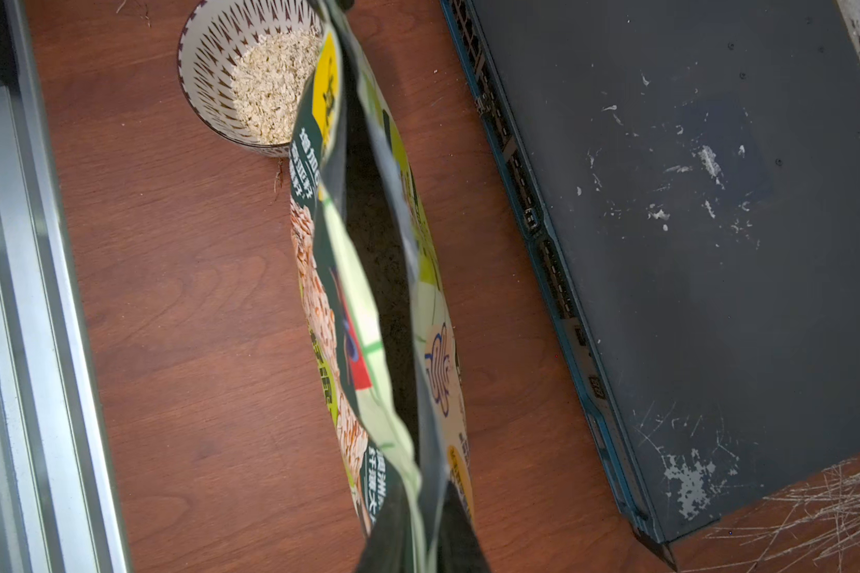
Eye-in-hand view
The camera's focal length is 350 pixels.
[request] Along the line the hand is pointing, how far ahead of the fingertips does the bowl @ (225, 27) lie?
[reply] 234 mm
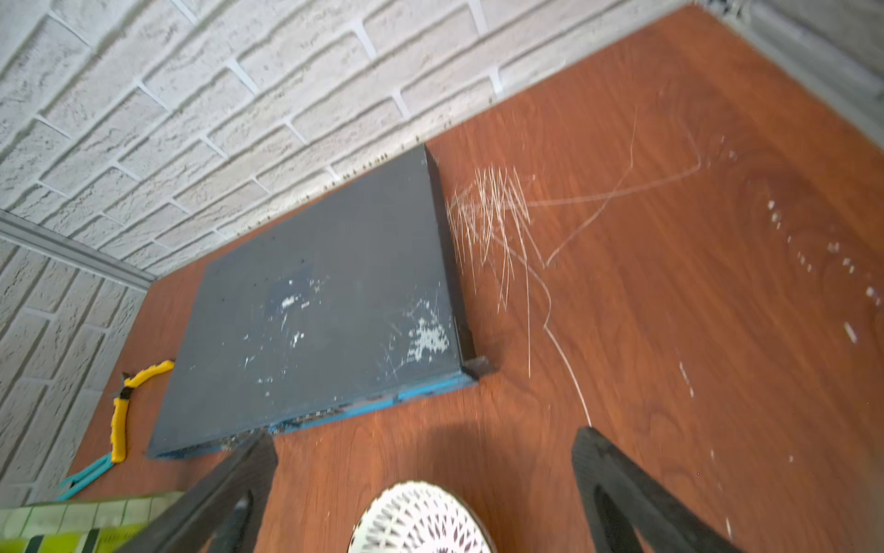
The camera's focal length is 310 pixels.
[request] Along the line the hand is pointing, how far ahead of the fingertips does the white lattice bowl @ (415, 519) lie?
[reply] 72 mm
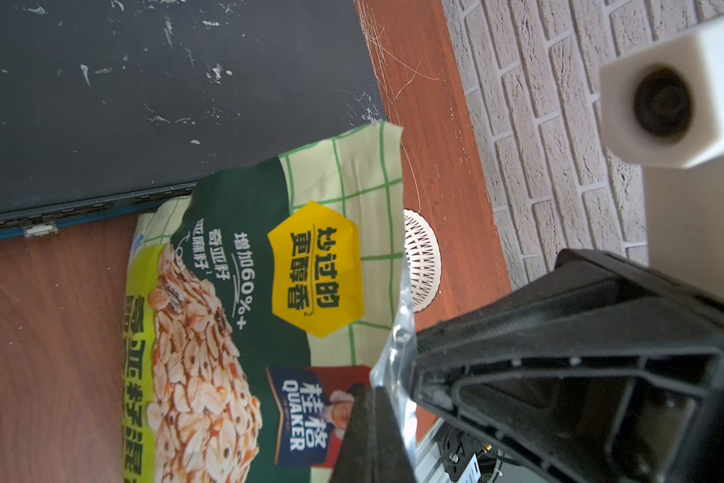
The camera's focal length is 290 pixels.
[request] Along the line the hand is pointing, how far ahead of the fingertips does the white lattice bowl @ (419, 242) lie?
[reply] 270 mm
